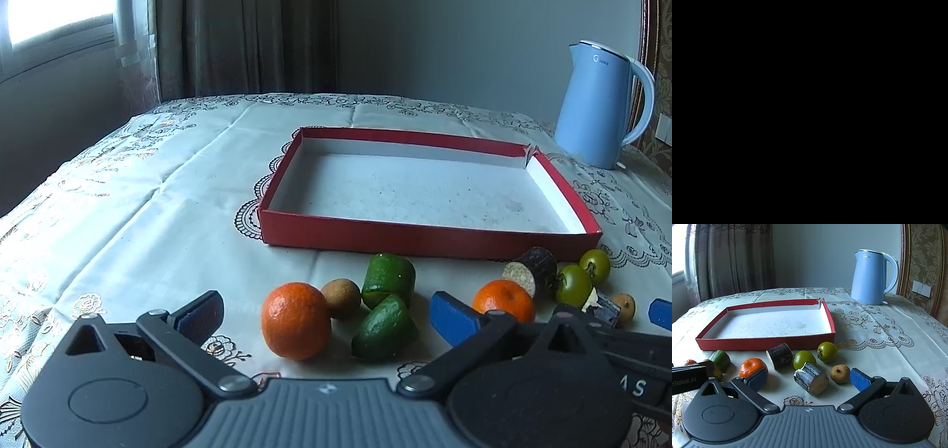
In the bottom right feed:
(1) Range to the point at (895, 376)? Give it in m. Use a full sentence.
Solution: The distance between the lens and the point at (895, 376) is 0.181 m.
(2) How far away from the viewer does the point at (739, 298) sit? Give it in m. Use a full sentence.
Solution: In camera coordinates, the point at (739, 298) has a depth of 0.549 m.
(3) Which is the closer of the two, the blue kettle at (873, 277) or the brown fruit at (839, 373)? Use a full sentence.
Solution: Looking at the blue kettle at (873, 277) and the brown fruit at (839, 373), the camera sits closer to the brown fruit.
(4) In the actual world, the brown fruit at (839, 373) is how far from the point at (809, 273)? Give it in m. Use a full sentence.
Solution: Measured in 3D, the distance from the brown fruit at (839, 373) to the point at (809, 273) is 1.191 m.
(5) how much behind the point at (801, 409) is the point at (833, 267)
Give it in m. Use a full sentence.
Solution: The front-to-back separation from the point at (801, 409) back to the point at (833, 267) is 0.998 m.
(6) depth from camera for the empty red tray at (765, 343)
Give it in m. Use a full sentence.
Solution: The camera sees the empty red tray at (765, 343) at a depth of 0.223 m.
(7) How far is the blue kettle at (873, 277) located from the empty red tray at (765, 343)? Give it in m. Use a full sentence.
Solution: The real-world distance between the blue kettle at (873, 277) and the empty red tray at (765, 343) is approximately 0.461 m.
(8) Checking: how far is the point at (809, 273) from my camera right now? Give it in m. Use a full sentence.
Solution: Along the camera's viewing axis, the point at (809, 273) is 1.148 m out.
